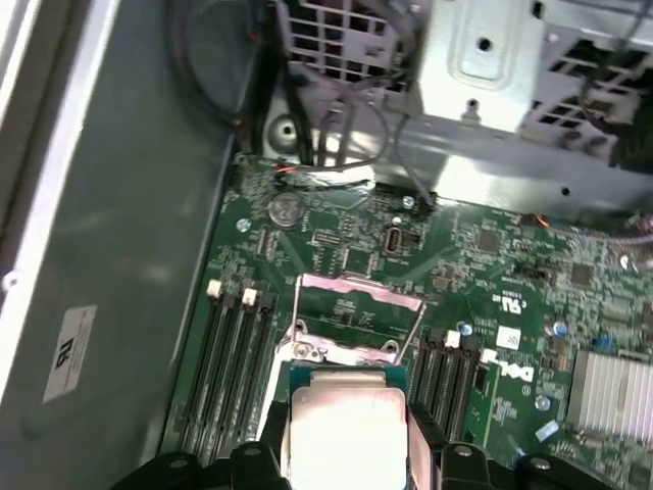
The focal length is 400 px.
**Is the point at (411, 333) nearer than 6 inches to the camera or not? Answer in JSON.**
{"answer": false}

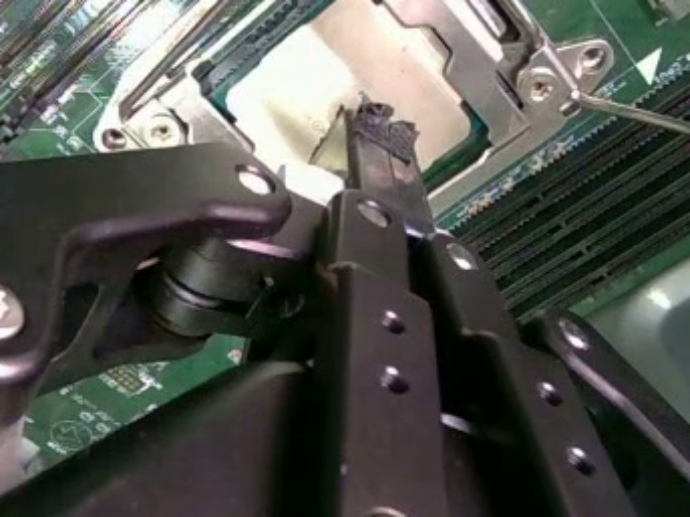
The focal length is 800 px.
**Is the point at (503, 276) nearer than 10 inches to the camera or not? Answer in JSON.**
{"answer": true}

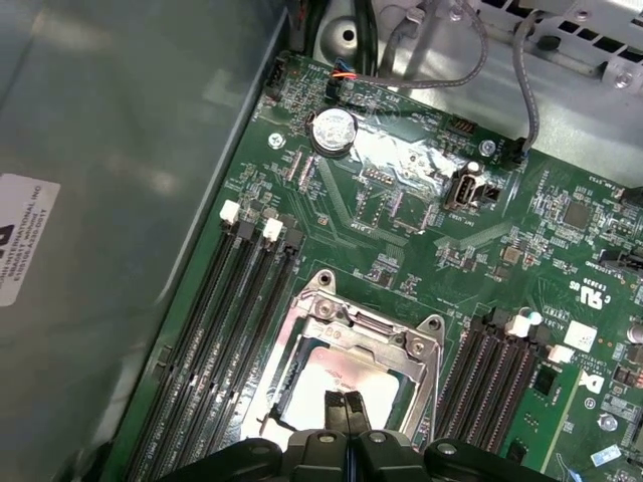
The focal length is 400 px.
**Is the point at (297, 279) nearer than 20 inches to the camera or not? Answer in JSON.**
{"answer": true}

